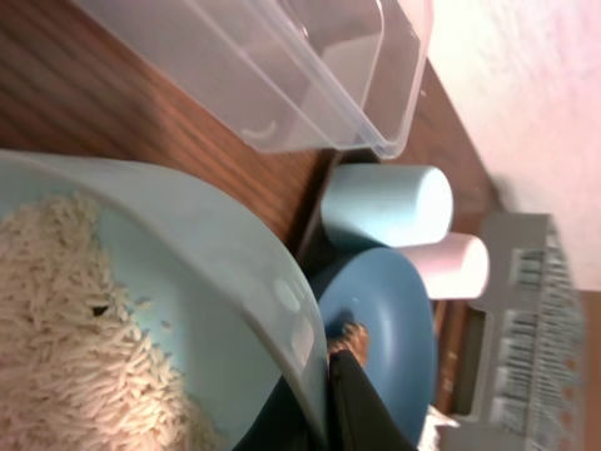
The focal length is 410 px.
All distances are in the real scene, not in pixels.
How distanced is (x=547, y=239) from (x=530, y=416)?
0.244m

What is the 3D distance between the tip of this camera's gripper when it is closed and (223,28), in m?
0.142

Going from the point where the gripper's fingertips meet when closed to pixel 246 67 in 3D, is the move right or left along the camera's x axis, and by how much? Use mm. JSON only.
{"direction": "left", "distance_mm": 29}

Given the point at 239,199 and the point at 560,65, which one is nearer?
the point at 239,199

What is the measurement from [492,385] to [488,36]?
42.7cm

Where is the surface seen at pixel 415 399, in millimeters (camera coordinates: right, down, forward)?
(105, 158, 364)

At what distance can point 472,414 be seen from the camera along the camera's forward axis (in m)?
0.513

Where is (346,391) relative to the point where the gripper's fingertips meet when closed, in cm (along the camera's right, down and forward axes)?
(0.4, -0.5, -2.4)

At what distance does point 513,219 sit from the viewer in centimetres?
60.9

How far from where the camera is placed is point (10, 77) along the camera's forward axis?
0.175 metres

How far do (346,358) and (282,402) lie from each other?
21 mm

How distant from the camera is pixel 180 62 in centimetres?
20.7

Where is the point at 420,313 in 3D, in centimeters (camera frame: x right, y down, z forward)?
(10.9, 8.0, 36.4)

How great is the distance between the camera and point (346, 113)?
19.5 centimetres

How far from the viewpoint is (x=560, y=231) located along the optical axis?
2.505 feet

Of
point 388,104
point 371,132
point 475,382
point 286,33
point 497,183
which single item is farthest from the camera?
point 497,183

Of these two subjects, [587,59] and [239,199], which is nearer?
[239,199]

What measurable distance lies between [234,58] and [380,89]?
0.341ft

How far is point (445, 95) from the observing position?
521mm

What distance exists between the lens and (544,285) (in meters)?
0.541

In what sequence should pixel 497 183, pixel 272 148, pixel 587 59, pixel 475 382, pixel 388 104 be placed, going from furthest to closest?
pixel 497 183 > pixel 475 382 > pixel 587 59 > pixel 272 148 > pixel 388 104

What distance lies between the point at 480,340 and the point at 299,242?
1.239 ft

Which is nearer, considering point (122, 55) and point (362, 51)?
point (122, 55)

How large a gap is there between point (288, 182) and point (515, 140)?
1.392 feet

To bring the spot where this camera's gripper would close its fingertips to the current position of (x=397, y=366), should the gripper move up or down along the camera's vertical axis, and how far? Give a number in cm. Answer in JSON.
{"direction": "down", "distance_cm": 9.7}

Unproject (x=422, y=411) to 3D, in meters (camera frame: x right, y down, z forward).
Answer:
(0.111, 0.168, 0.360)

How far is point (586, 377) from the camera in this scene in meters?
0.936
